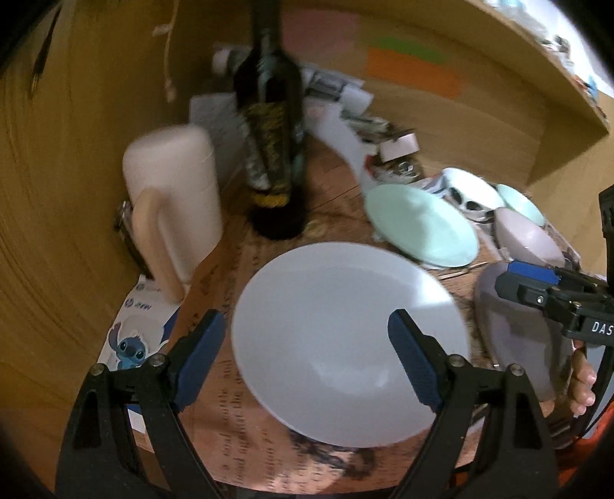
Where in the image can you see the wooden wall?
(58,173)

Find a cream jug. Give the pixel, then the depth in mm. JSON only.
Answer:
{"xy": [173, 200], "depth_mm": 155}

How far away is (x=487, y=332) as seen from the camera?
0.563 ft

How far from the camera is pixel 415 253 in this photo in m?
0.255

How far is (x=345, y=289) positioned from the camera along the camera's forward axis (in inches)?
8.81

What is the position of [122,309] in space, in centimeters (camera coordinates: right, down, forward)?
(-16.9, 5.8, 16.2)

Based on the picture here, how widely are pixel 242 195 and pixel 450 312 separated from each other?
0.276 metres

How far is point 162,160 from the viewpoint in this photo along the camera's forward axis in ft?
0.451

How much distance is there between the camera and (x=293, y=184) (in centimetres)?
24.9

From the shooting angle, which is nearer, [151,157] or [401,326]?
[401,326]

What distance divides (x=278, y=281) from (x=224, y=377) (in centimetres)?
9.8

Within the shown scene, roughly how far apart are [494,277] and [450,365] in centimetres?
22.2

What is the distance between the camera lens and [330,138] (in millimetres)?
286

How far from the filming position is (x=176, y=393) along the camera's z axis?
0.185 ft

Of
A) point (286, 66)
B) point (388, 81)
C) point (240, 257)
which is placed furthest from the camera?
point (388, 81)

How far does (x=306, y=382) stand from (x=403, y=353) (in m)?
0.090

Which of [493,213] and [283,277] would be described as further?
[493,213]

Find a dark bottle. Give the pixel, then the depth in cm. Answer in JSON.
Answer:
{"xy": [273, 154], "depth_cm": 21.5}

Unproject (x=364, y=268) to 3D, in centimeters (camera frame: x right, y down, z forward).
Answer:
(6.0, 2.2, 23.9)

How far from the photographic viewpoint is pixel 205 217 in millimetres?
190

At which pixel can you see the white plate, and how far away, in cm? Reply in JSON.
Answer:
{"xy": [345, 326], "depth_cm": 19.3}
